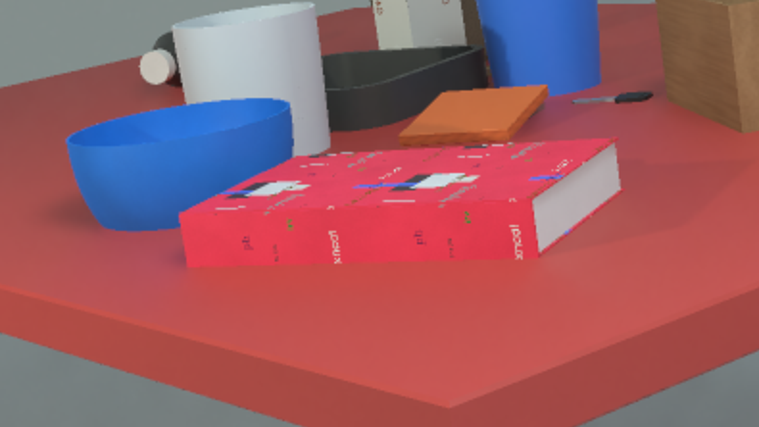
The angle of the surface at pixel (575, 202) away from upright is 0°.
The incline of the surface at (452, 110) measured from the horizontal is 10°.
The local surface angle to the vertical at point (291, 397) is 0°.
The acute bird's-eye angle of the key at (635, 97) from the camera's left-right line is 21°.
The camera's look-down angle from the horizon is 12°.
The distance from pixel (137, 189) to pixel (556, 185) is 27cm.
